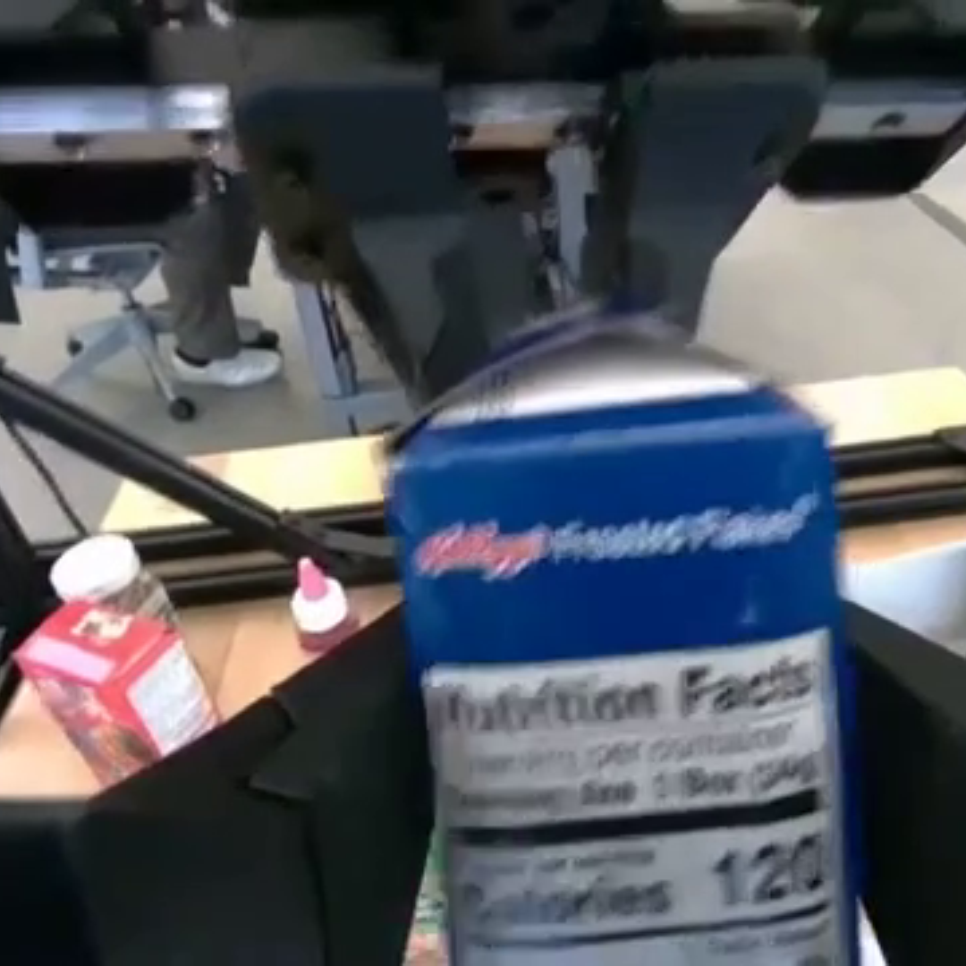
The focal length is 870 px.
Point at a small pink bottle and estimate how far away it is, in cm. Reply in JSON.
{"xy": [315, 602], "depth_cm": 47.6}
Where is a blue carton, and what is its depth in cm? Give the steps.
Position in the image: (613, 484)
Edges: (414, 663), (842, 631)
Size in pixels = √((842 − 414)² + (663 − 631)²) = 429 px
Actual size ≈ 3.8 cm
Distance = focal length × actual size / size in pixels = 870 × 3.8 / 429 = 7.7 cm
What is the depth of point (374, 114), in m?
0.119
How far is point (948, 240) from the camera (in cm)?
295.0
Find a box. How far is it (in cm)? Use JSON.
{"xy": [105, 661], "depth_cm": 41.8}
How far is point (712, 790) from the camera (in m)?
0.075
